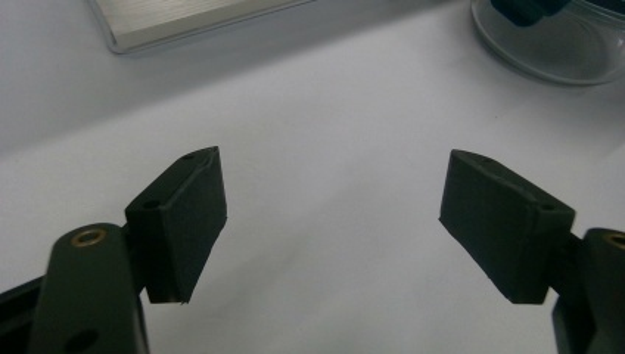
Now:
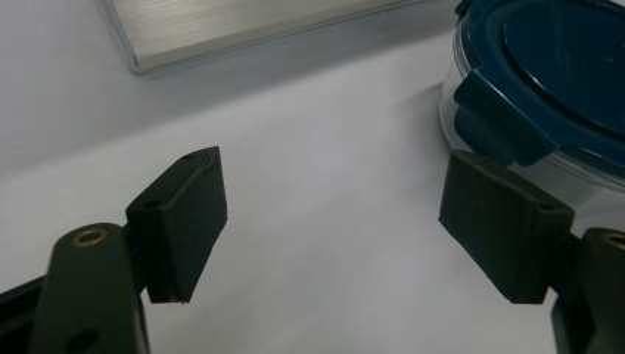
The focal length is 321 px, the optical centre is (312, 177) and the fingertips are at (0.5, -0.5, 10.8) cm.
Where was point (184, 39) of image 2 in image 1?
[166, 14]
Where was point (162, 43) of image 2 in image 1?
[142, 19]
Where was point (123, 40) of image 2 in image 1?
[98, 17]
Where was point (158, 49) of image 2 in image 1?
[138, 26]
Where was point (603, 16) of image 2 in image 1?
out of view
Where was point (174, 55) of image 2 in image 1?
[156, 32]
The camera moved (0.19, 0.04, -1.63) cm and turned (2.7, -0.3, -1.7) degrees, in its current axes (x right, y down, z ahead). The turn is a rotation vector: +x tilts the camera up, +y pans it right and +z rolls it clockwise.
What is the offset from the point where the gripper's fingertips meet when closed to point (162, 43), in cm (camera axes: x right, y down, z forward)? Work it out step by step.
Same point in image 1: (142, 19)
Lens distortion: small
With the camera's turn undone = (142, 19) rotated by (-2.7, 0.3, 1.7) degrees = (152, 33)
Disparity in x = 152 - 162 = -10 px
Pixels from centre = 152 - 312 = -160 px
Depth = (focal length * move right - pixels from centre * move ahead) / disparity = (321 * 0.19 - (-160) * (-1.63)) / (-10) = (60.99 - 260.8) / (-10) = -199.81 / (-10) = 20.0 cm
Right of the camera = (x - centre x) * depth / focal length = (162 - 312) * 20.0 / 321 = -9.3 cm
Down from the camera = (y - centre y) * depth / focal length = (43 - 177) * 20.0 / 321 = -8.3 cm
Offset = (right, down, depth) - fingertips = (-9.3, -8.3, 20.0) - (0.5, -0.5, 10.8) = (-9.8, -7.8, 9.2) cm
Between the fingers? no
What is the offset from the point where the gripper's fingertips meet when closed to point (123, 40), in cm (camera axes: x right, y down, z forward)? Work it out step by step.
Same point in image 1: (98, 17)
Lens distortion: small
With the camera's turn undone = (98, 17) rotated by (-2.7, 0.3, 1.7) degrees = (110, 30)
Disparity in x = 110 - 123 = -13 px
Pixels from centre = 110 - 312 = -202 px
Depth = (focal length * move right - pixels from centre * move ahead) / disparity = (321 * 0.19 - (-202) * (-1.63)) / (-13) = (60.99 - 329.26) / (-13) = -268.27 / (-13) = 20.6 cm
Right of the camera: about -12.3 cm
Down from the camera: about -8.9 cm
Offset = (right, down, depth) - fingertips = (-12.3, -8.9, 20.6) - (0.5, -0.5, 10.8) = (-12.8, -8.4, 9.8) cm
Between the fingers? no
